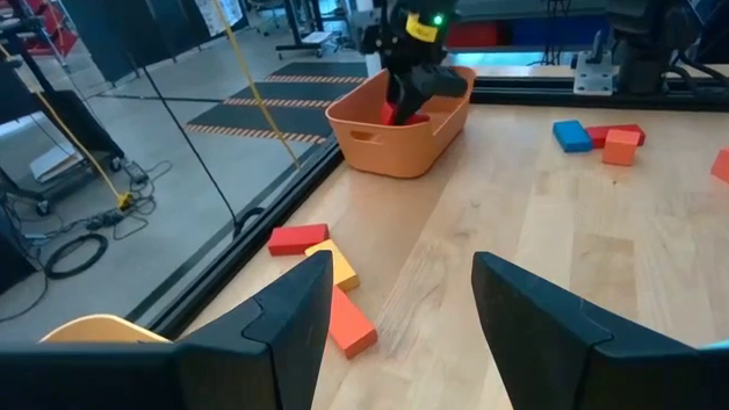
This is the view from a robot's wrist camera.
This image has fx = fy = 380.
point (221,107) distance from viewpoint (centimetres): 330
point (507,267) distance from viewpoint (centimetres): 9
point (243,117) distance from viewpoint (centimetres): 302
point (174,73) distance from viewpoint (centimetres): 444
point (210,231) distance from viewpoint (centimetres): 187
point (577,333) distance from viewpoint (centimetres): 6
